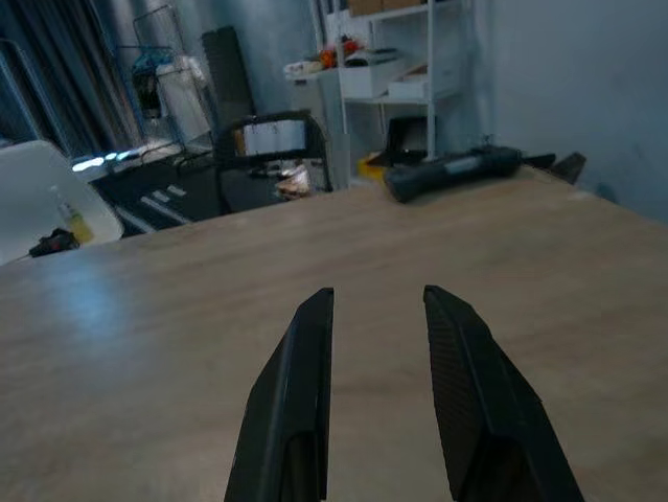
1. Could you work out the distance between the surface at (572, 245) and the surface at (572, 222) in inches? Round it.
2 in
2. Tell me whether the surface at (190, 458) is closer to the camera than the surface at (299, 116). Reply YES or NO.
YES
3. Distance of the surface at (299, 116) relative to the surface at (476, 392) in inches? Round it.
55 in
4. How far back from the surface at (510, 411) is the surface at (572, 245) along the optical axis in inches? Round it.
14 in
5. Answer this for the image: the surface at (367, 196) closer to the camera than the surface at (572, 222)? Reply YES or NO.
NO
